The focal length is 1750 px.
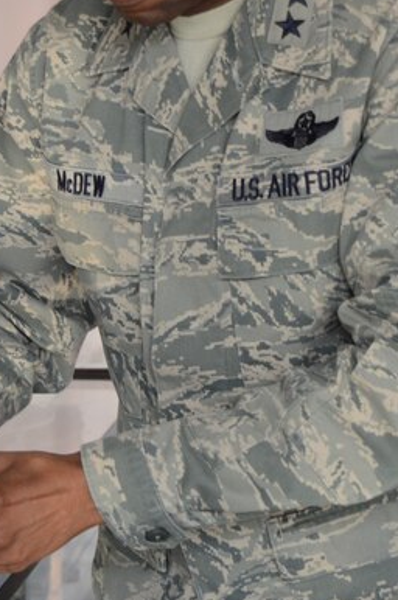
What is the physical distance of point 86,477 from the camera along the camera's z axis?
57.2 inches

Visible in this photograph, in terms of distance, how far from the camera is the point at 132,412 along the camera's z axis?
65.1 inches

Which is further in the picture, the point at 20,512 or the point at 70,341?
the point at 70,341

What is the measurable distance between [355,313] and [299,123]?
172 millimetres

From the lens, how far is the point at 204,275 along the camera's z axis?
5.04 feet

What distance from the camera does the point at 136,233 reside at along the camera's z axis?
5.15 ft

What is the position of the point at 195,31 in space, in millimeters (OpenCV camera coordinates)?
(-4, -248, 1618)

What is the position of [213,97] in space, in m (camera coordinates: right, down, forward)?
(0.01, -0.18, 1.56)

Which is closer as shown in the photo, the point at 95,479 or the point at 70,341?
the point at 95,479

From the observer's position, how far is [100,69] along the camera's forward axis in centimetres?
162

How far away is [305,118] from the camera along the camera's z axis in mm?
1487

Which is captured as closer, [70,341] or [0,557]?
[0,557]

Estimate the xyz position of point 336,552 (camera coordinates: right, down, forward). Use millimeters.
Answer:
(119, 219, 1535)

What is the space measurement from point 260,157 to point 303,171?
0.06m

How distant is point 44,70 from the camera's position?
1.64 meters

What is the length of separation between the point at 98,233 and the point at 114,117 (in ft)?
0.36

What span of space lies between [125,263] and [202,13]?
0.24 metres

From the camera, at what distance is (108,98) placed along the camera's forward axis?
1611mm

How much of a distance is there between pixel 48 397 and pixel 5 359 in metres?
1.77

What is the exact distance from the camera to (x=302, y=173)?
1.48 meters

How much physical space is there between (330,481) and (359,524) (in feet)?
0.47
